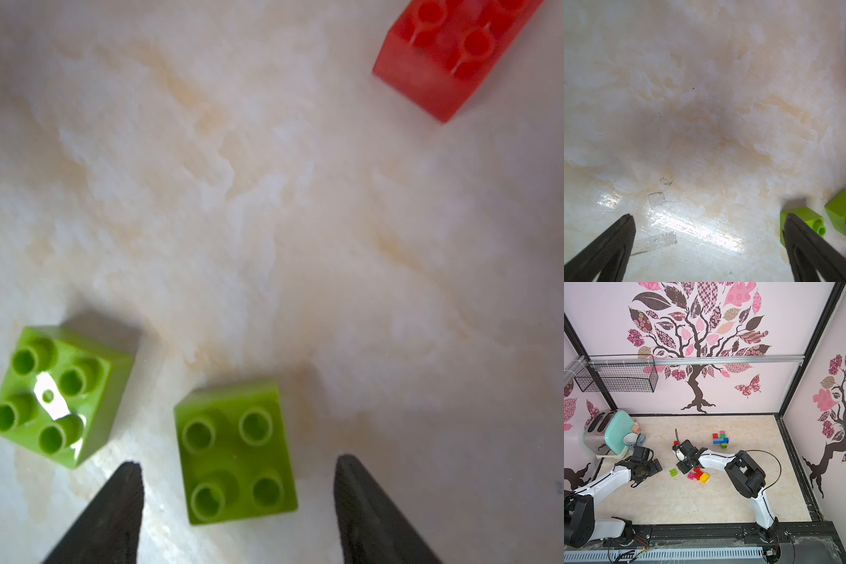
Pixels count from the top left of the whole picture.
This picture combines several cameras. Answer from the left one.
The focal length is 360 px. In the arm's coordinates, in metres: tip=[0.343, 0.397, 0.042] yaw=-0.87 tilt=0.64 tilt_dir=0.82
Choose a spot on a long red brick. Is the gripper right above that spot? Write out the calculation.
Long red brick: at (459, 40)
Going straight down, the gripper lands at: (241, 475)
Error right in the image: about 0.067 m
Error up in the image: about 0.118 m
Image right, in the arm's axes = (cos(yaw), sin(yaw)) = (cos(-0.87), sin(-0.87)) = (0.645, -0.764)
Image up, in the arm's axes = (-sin(yaw), cos(yaw)) = (0.764, 0.645)
Move = error right * image right + error up * image up = 0.067 * (0.645, -0.764) + 0.118 * (0.764, 0.645) = (0.133, 0.025) m
Goal = tip + move = (0.343, 0.397) + (0.133, 0.025) = (0.476, 0.422) m
Distance to move = sqrt(0.133^2 + 0.025^2) = 0.135 m
Lined up (within 0.02 m)? 0.135 >= 0.02, so no
